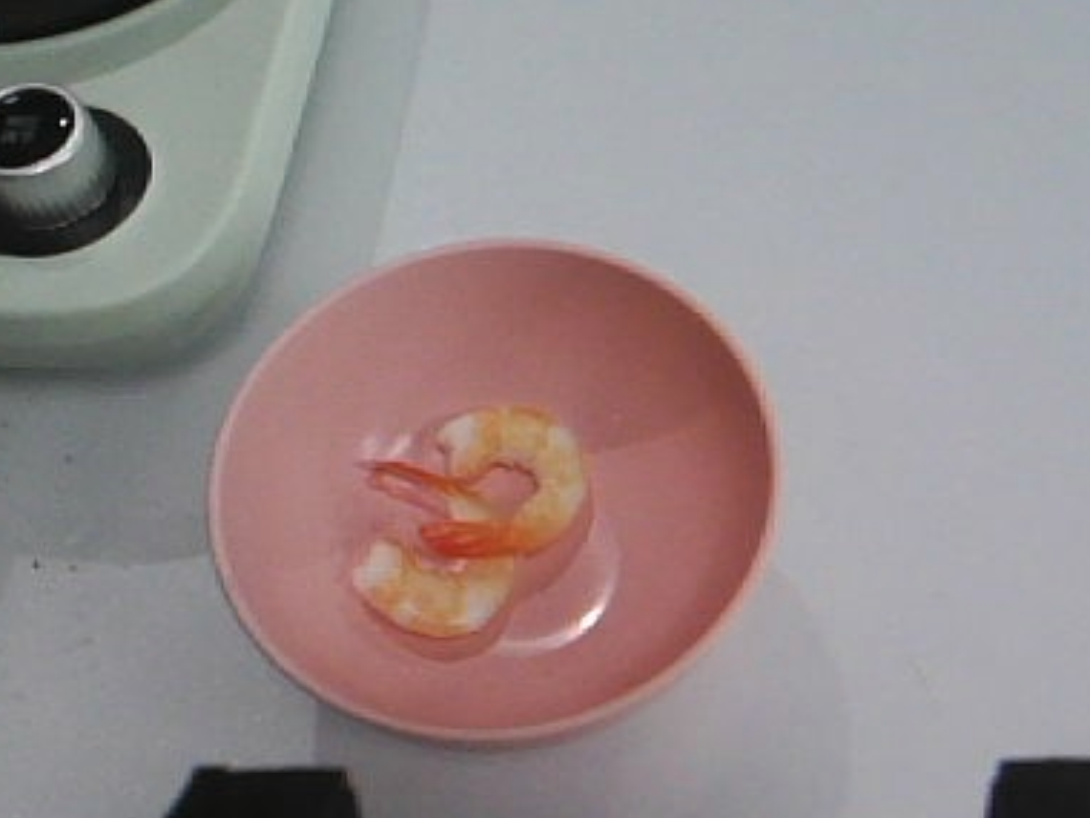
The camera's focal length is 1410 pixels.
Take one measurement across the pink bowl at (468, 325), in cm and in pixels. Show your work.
True size ≈ 13.1 cm
Edges: (210, 492), (775, 492)
Size in the image = 775 - 210 = 565 px
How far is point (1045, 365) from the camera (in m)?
0.410
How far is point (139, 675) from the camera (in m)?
0.370
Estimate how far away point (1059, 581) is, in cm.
37.7
